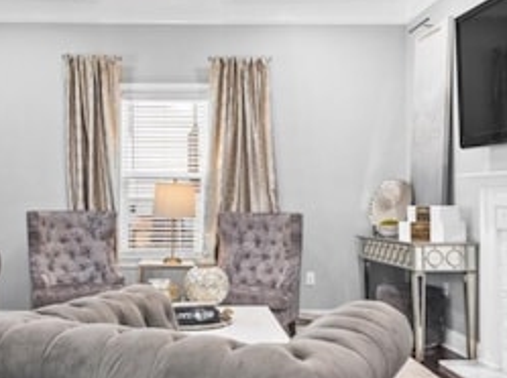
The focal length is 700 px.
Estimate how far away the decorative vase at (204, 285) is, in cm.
398.6
